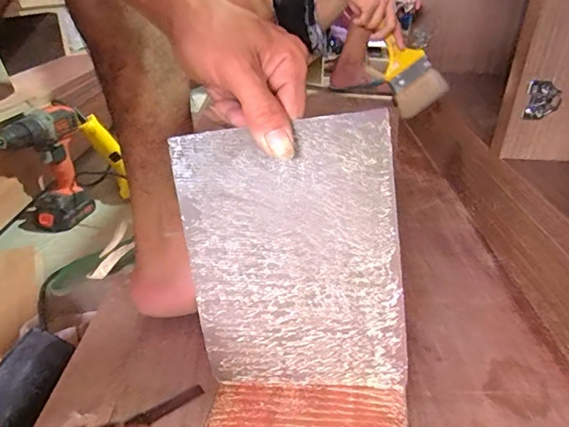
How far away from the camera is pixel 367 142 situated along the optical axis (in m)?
0.317

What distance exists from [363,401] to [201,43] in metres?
0.298

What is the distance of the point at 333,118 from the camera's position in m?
0.315

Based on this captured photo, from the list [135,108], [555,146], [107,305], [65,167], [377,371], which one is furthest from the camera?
[65,167]

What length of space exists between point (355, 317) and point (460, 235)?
0.386m

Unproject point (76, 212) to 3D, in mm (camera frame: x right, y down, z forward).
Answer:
(-430, 1, 946)

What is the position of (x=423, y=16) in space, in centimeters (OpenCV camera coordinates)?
(38.9, -54.5, 129.0)

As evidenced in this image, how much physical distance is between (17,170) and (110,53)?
21.91 inches

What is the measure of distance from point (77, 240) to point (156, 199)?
548mm

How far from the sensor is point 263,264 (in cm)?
33.3

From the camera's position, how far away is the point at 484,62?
45.97 inches

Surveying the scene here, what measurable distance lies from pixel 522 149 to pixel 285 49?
497 millimetres

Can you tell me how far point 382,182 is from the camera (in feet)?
1.055

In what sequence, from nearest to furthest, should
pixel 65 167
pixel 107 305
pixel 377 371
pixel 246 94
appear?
pixel 246 94
pixel 377 371
pixel 107 305
pixel 65 167

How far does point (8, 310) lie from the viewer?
0.633 m

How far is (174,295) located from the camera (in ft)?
1.452

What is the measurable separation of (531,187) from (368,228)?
358mm

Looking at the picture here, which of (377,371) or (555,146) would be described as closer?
(377,371)

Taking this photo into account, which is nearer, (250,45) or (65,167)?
(250,45)

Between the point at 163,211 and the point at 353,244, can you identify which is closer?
the point at 353,244

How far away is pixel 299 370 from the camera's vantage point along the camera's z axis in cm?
35.3

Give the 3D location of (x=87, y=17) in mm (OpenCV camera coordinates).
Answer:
(-173, -172, 416)

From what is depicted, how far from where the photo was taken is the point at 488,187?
650 millimetres
